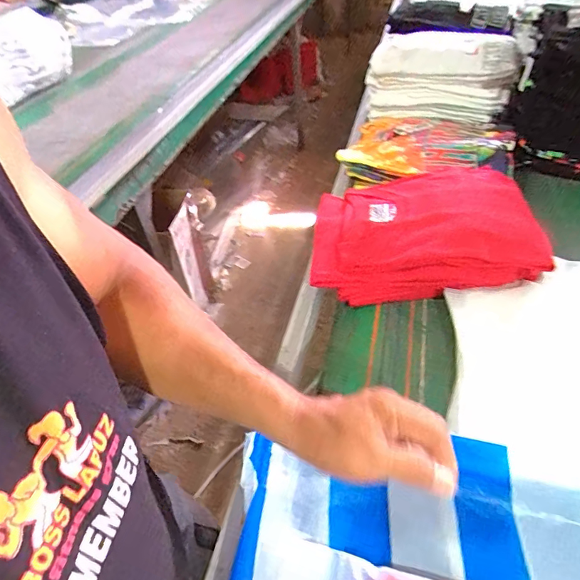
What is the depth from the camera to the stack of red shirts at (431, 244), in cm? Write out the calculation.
Edges: (309, 279), (547, 238)
Real size across the line of sight ≈ 37.4 cm
Size in pixels = √((547 − 309)² + (279 − 238)²) = 242 px
Focal length ≈ 420 px
Distance = focal length × real size / size in pixels = 420 × 37.4 / 242 = 64.9 cm
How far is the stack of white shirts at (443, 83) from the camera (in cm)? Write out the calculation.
Edges: (366, 72), (517, 80)
Real size across the line of sight ≈ 34.9 cm
Size in pixels = √((517 − 366)² + (80 − 72)²) = 151 px
Distance = focal length × real size / size in pixels = 420 × 34.9 / 151 = 97.1 cm
